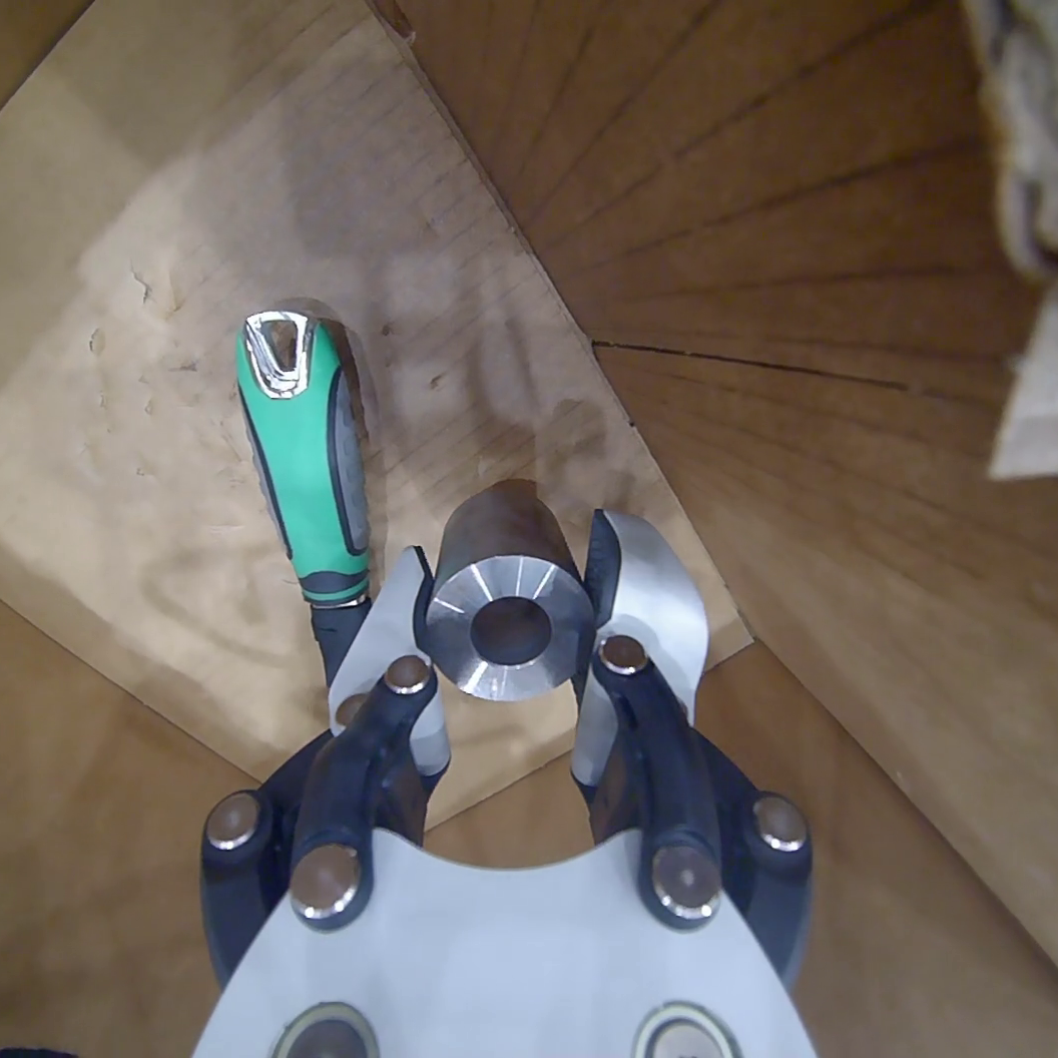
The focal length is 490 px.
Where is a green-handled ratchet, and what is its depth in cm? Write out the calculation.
Location: (297, 402)
Edge pixels: (268, 503), (363, 481)
Size in pixels = √((363 − 268)² + (503 − 481)²) = 98 px
True size ≈ 2.7 cm
Depth = focal length × true size ÷ size in pixels = 490 × 2.7 ÷ 98 = 13.5 cm
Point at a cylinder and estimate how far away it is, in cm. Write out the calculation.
Location: (510, 611)
Edge pixels: (427, 626), (574, 565)
Size in pixels = √((574 − 427)² + (626 − 565)²) = 159 px
True size ≈ 3.2 cm
Depth = focal length × true size ÷ size in pixels = 490 × 3.2 ÷ 159 = 9.9 cm
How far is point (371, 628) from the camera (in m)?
0.100
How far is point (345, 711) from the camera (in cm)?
8.4
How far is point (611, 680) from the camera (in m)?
0.081
